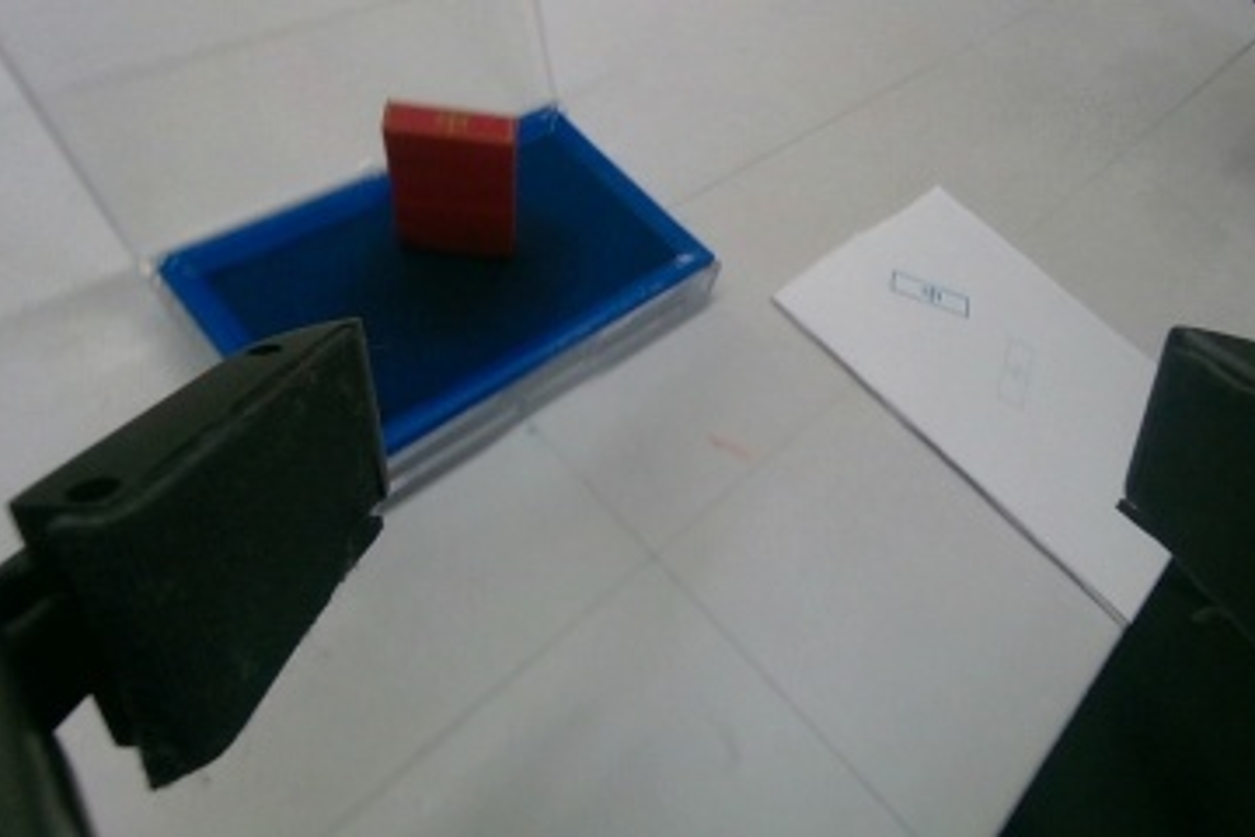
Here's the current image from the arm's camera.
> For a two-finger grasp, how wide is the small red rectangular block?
3.2 cm wide.
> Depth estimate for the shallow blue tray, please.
Its depth is about 20.6 cm.
